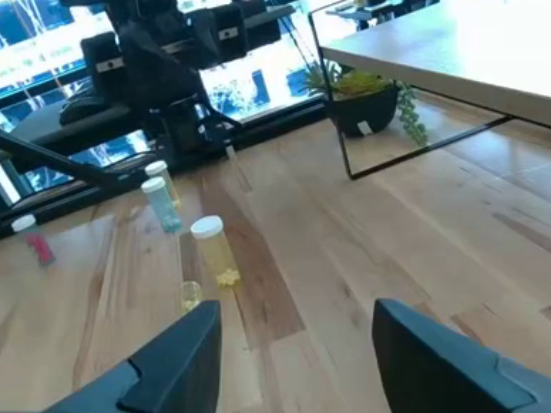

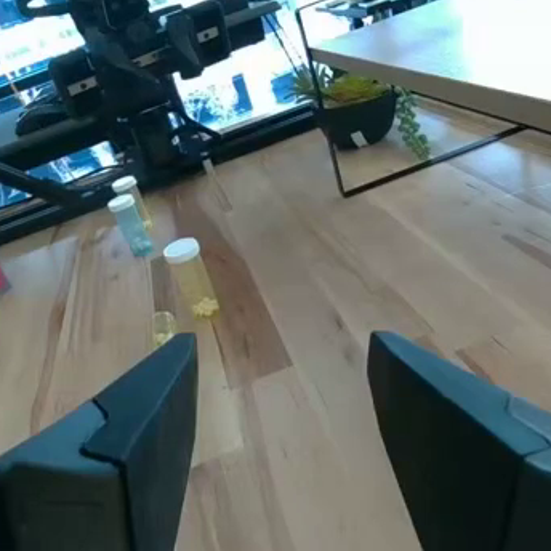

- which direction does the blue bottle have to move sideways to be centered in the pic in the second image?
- right
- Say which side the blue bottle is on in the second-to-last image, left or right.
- left
